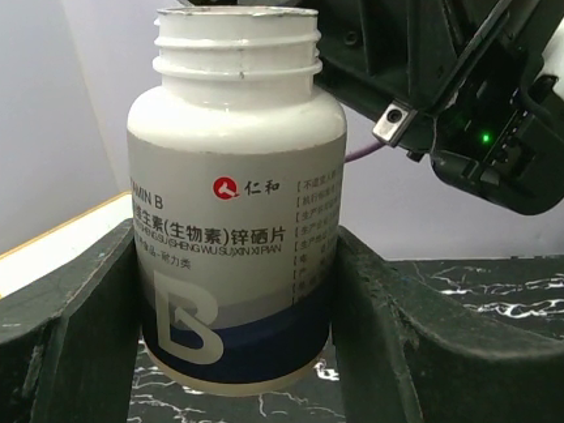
The white bottle at (235,144): how wide, in centimeters? Answer in JSON. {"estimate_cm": 4.6}
Could you tell me how long the white bottle at (235,144) is in the real world, in centimeters? Answer in JSON. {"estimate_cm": 8.5}
Report the depth value at the white bottle at (235,144). Measure in centimeters. Answer in JSON. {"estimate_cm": 9.9}
